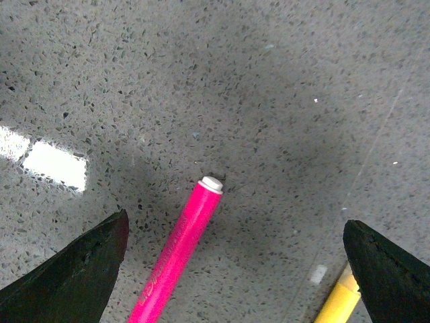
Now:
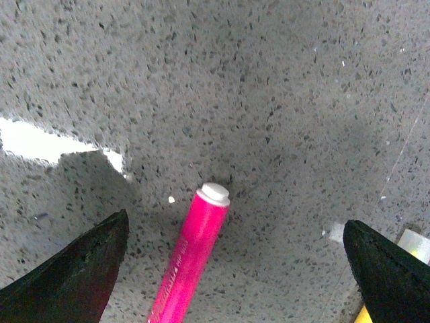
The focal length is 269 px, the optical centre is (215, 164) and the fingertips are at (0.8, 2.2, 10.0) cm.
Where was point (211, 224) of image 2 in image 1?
[206, 207]
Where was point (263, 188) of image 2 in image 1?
[248, 188]
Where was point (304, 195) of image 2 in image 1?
[280, 198]
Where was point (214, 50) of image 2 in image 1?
[222, 80]
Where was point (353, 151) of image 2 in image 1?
[321, 167]
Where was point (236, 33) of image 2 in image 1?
[239, 70]
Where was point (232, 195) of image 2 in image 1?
[225, 190]
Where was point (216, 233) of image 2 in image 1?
[209, 217]
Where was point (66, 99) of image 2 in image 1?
[112, 101]
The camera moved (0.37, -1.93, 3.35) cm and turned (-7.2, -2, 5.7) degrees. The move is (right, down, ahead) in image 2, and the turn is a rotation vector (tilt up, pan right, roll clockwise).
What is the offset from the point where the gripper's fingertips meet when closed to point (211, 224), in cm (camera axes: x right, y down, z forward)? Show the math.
Match in image 1: (206, 207)
Lens distortion: small
Without the rotation = (206, 207) rotated by (7.2, 2, -5.7) degrees = (218, 173)
Disparity in y = 173 − 224 = -51 px
Pixels from centre = 173 − 164 = 9 px
Depth = (focal length × move down − pixels from centre × move ahead) ÷ disparity = (269 × (-1.93) − 9 × 3.35) ÷ (-51) = (-519.17 − 30.15) ÷ (-51) = -549.32 ÷ (-51) = 10.8 cm
Right of the camera = (x − centre x) × depth ÷ focal length = (211 − 215) × 10.8 ÷ 269 = -0.2 cm
Down from the camera = (y − centre y) × depth ÷ focal length = (224 − 164) × 10.8 ÷ 269 = 2.4 cm
Offset = (right, down, depth) − fingertips = (-0.2, 2.4, 10.8) − (0.8, 2.2, 10.0) = (-1.0, 0.2, 0.8) cm
Would closing now pinch that exact spot? maybe
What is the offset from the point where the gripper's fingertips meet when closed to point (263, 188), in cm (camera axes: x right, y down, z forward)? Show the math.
Match in image 1: (248, 188)
Lens distortion: small
Without the rotation = (248, 188) rotated by (7.2, 2, -5.7) degrees = (258, 150)
Disparity in y = 150 − 188 = -38 px
Pixels from centre = 150 − 164 = -14 px
Depth = (focal length × move down − pixels from centre × move ahead) ÷ disparity = (269 × (-1.93) − (-14) × 3.35) ÷ (-38) = (-519.17 − (-46.9)) ÷ (-38) = -472.27 ÷ (-38) = 12.4 cm
Right of the camera = (x − centre x) × depth ÷ focal length = (263 − 215) × 12.4 ÷ 269 = 2.2 cm
Down from the camera = (y − centre y) × depth ÷ focal length = (188 − 164) × 12.4 ÷ 269 = 1.1 cm
Offset = (right, down, depth) − fingertips = (2.2, 1.1, 12.4) − (0.8, 2.2, 10.0) = (1.4, -1.1, 2.4) cm
Would closing now pinch that exact spot? no
